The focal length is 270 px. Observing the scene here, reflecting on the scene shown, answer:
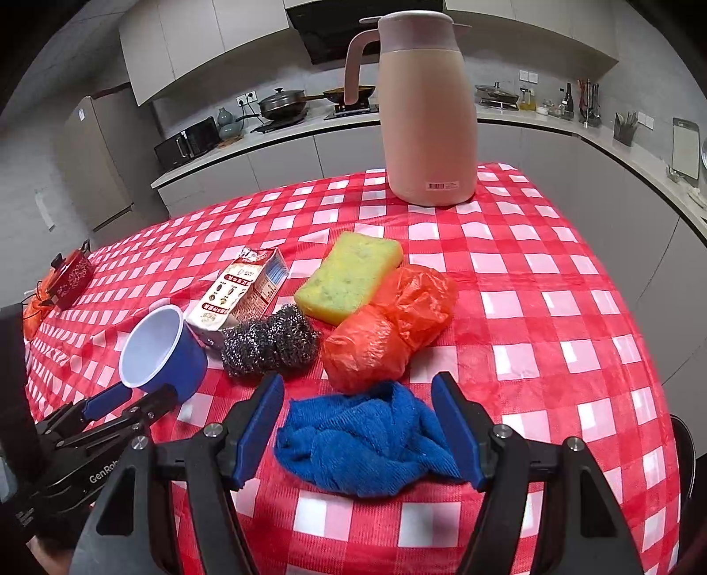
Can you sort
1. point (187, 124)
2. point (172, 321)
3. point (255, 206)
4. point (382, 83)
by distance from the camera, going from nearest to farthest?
point (172, 321) → point (382, 83) → point (255, 206) → point (187, 124)

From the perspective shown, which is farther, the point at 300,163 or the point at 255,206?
the point at 300,163

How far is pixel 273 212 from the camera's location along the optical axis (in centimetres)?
39.9

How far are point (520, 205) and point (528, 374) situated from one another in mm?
256

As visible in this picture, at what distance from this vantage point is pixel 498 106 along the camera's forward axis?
122.7 centimetres

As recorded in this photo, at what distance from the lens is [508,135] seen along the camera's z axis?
3.759ft

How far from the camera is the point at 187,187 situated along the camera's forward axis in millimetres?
1512

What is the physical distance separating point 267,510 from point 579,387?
232 millimetres

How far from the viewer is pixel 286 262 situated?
29.2 centimetres

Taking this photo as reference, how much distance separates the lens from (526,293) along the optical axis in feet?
0.687

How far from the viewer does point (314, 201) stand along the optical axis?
39.1 centimetres

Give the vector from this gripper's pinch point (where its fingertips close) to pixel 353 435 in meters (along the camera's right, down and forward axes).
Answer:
(-0.003, 0.030, -0.002)

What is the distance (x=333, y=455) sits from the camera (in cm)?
11.8

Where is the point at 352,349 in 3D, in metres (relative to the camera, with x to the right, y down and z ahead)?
(-0.002, 0.024, 0.146)

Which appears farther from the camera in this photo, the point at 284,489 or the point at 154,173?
the point at 154,173

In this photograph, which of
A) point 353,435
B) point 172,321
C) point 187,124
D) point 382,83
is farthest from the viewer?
point 187,124

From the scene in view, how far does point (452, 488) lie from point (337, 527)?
2.80 inches

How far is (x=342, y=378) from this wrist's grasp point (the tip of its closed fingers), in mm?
23

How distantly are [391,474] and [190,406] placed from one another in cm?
17.7

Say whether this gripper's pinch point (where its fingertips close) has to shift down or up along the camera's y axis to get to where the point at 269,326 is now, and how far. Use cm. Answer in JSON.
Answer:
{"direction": "up", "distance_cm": 2.1}

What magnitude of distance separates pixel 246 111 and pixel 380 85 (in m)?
1.986

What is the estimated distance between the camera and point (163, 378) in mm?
163

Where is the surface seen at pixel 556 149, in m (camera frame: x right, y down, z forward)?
(1.236, -0.955, 1.116)

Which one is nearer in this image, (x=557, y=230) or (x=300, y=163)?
(x=557, y=230)

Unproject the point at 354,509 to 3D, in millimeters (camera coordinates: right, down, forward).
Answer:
(-1, 120, 126)

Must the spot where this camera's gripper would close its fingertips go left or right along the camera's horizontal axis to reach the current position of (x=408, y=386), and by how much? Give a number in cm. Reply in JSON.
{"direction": "right", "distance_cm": 3.5}

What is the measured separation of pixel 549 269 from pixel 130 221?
2.274 m
